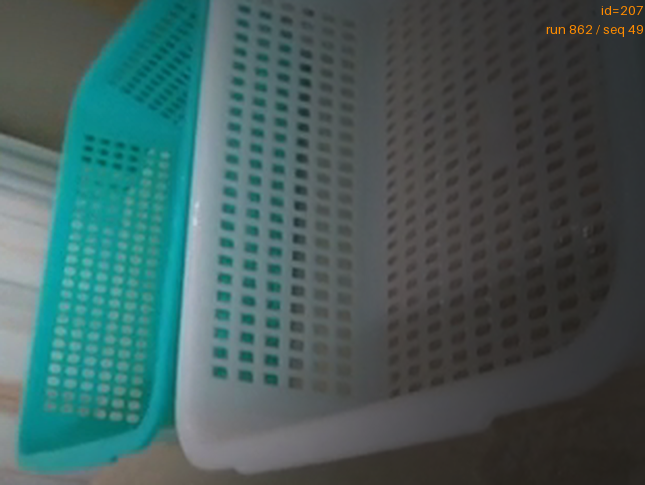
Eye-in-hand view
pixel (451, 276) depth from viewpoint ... 41.8 centimetres
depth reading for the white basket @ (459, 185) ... 43.3 centimetres
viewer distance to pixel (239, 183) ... 46.4 centimetres
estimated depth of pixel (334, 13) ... 53.4 centimetres
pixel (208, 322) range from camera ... 42.3 centimetres
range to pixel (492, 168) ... 41.6 centimetres
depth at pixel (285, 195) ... 47.2 centimetres
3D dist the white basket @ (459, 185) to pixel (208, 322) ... 14.8 centimetres
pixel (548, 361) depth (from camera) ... 23.3 centimetres
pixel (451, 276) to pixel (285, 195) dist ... 11.1 centimetres
